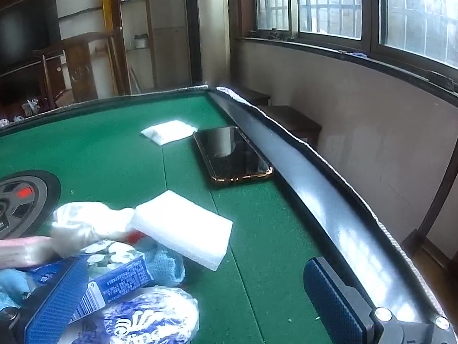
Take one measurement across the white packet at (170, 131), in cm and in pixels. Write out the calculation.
Actual size: about 8.2 cm
Endpoints: (147, 138), (191, 126)
Size in the image = sqrt((191 - 147)^2 + (138 - 126)^2) = 46 px
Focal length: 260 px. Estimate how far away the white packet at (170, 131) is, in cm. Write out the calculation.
Distance from the camera = focal length * actual size / size in the image = 260 * 8.2 / 46 = 46.3 cm
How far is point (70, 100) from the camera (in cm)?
207.3
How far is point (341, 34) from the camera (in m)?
1.03
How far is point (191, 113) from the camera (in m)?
0.53
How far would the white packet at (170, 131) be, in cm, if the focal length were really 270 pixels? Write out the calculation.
Distance from the camera = focal length * actual size / size in the image = 270 * 8.2 / 46 = 48.1 cm
